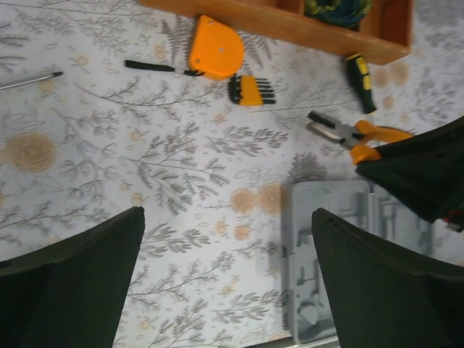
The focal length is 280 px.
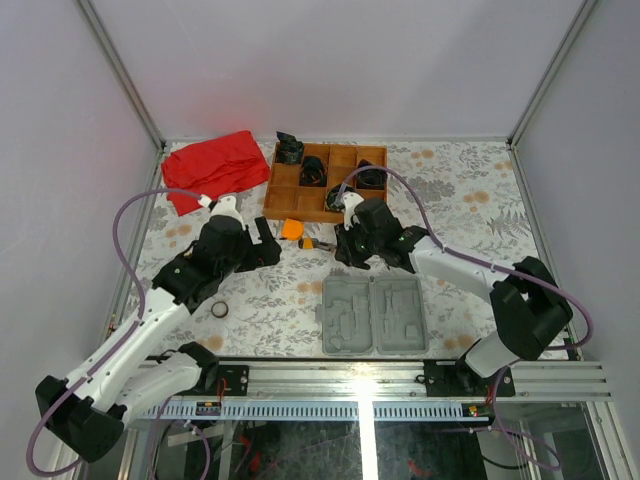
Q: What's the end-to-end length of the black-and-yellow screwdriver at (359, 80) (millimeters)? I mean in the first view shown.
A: 82 mm
